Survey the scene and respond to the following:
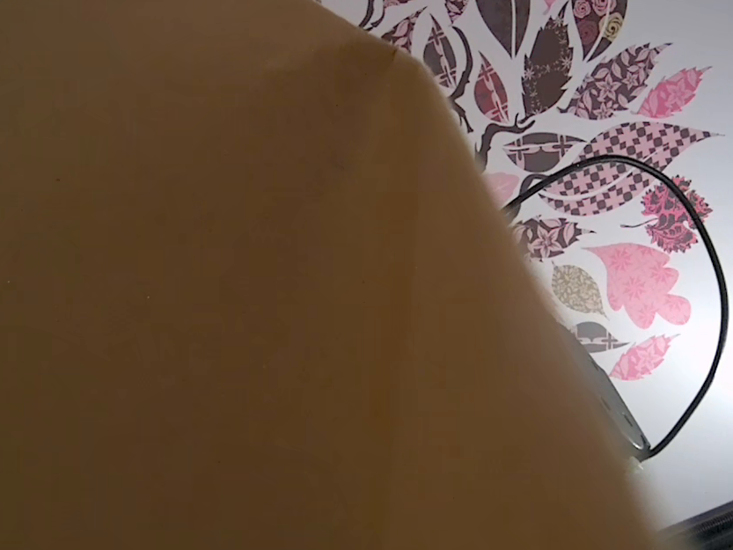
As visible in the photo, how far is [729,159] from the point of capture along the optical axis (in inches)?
27.76

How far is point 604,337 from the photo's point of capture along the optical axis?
738mm

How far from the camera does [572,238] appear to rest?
725 millimetres

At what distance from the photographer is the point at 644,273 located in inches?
28.58

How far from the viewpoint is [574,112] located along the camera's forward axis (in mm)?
707

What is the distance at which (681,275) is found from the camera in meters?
0.724

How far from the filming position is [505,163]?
0.717m

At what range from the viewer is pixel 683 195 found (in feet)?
2.306
